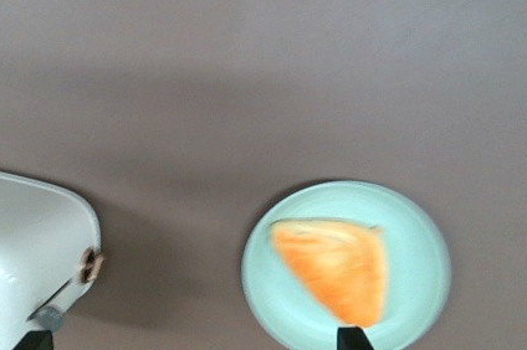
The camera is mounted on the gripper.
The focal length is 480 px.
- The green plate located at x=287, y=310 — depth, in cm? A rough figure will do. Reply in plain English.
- It's about 52 cm away.
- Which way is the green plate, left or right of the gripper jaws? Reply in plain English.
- Right, judging by the image.
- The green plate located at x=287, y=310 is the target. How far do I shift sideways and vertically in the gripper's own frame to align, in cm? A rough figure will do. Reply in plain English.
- It's 7 cm right and 16 cm down in the gripper's frame.
